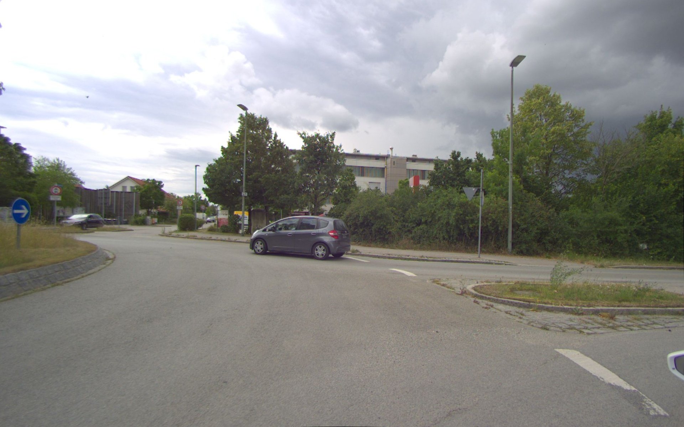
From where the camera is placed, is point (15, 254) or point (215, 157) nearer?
point (15, 254)

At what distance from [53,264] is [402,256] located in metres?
9.72

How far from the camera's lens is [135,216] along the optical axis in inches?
2131

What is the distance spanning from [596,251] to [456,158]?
8.39 metres

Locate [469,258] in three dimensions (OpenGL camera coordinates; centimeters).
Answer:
(452, -149, -1265)

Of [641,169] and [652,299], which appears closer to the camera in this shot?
[652,299]

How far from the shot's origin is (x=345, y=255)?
12116mm

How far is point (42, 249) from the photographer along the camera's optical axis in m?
7.20

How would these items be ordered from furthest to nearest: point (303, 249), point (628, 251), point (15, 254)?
point (628, 251) > point (303, 249) > point (15, 254)

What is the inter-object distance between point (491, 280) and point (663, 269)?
789 centimetres

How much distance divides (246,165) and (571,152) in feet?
68.1

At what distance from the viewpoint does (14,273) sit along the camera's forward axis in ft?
18.4

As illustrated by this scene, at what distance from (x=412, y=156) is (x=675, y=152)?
60672 mm

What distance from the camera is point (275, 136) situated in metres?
26.3

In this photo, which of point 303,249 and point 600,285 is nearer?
point 600,285

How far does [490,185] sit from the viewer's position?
55.6 feet

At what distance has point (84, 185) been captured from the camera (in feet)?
174

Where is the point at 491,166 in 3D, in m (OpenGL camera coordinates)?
(7.06, 2.30, -16.86)

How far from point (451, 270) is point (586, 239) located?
398 inches

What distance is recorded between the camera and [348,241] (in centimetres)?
1213

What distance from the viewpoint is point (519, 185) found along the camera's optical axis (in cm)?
1839

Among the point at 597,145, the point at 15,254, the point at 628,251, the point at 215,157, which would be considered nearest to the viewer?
the point at 15,254

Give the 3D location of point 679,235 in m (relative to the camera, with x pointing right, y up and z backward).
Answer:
(14.36, -0.78, -15.04)
